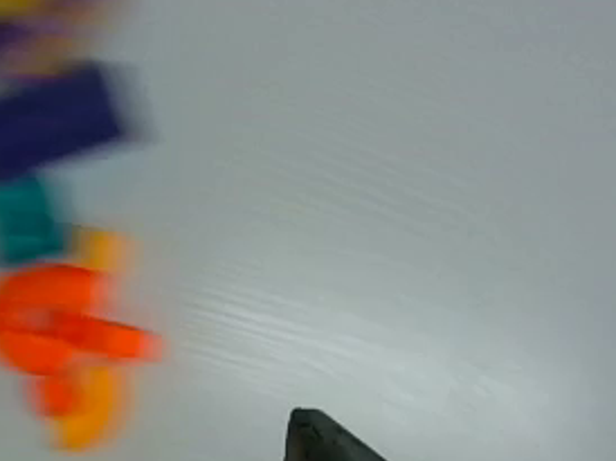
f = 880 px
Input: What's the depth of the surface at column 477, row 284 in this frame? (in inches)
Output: Its depth is about 15.6 inches.
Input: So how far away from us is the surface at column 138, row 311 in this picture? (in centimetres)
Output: The depth is 35.5 centimetres.
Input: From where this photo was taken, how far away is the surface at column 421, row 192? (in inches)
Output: 15.4 inches.
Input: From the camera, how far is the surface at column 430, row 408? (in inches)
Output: Close to 15.4 inches.
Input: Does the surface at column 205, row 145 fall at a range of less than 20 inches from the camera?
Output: yes
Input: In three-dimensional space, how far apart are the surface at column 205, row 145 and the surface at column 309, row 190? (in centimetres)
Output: Around 4.7 centimetres, point to point.
